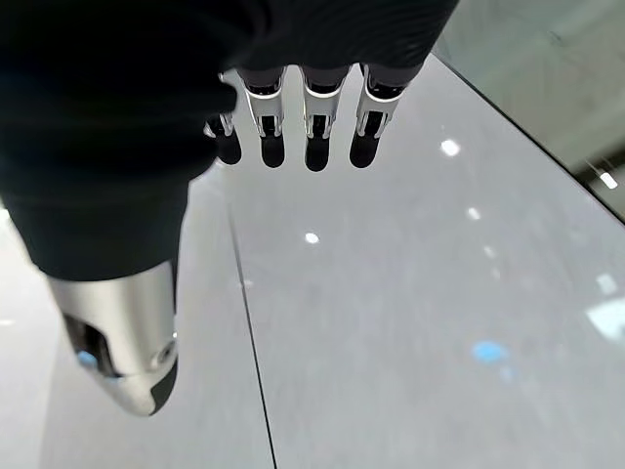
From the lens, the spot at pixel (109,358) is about 6.5 cm away.
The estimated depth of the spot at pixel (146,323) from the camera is 6.6 cm.
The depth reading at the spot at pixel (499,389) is 46.7 cm.
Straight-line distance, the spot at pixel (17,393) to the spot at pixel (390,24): 83.2 cm.
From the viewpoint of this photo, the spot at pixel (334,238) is 67.5 cm away.
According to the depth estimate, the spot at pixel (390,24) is 7.9 cm from the camera.
